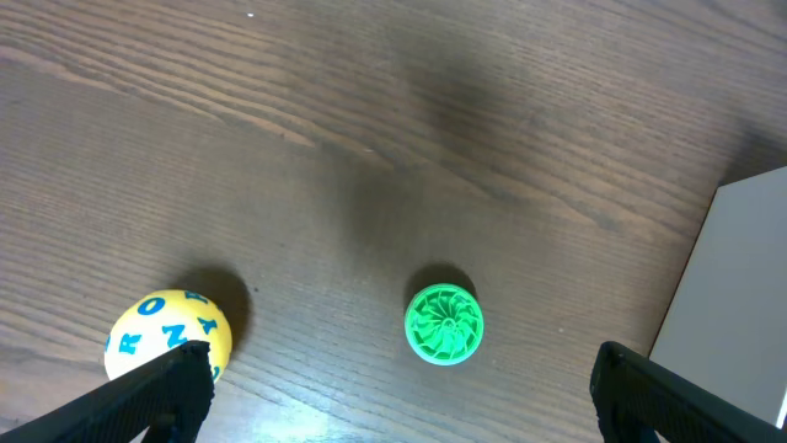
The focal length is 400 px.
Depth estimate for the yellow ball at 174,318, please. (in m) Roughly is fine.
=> 0.22 meters.
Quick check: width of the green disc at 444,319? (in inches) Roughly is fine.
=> 2 inches.
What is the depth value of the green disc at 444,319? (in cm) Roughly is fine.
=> 26 centimeters.
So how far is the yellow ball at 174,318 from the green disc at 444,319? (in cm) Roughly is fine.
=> 16 centimeters.
